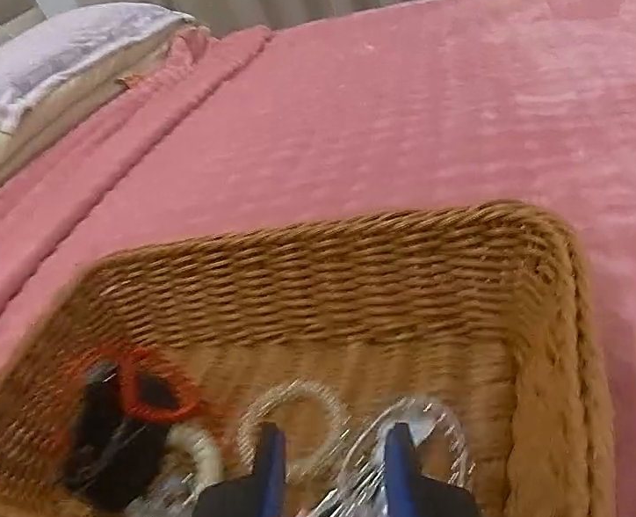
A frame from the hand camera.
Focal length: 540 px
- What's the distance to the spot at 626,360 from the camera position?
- It's about 212mm away.
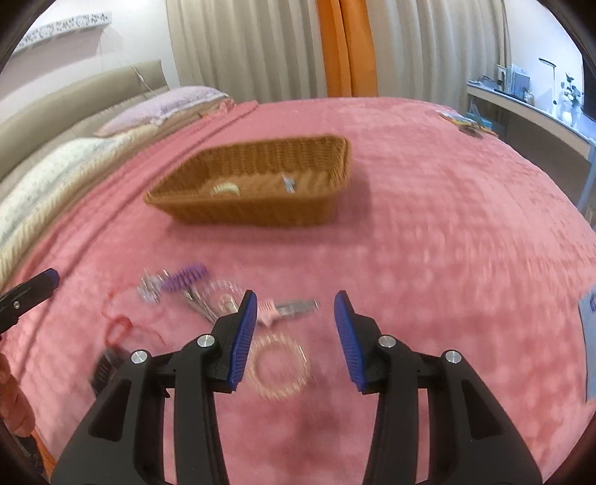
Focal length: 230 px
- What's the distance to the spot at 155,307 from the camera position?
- It's about 203mm away.
